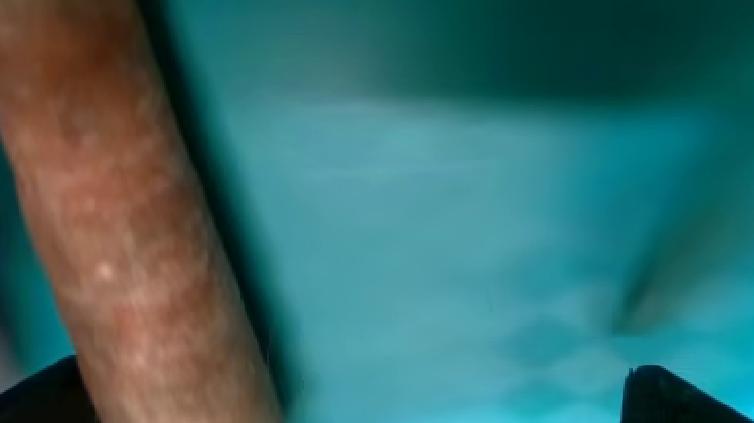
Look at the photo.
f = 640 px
Moving the carrot over to the teal tray seen at (542, 24) requires a horizontal shift in the frame to the right.
In this shot, the vertical image direction of the teal tray seen at (542, 24) with respect to the carrot is up.
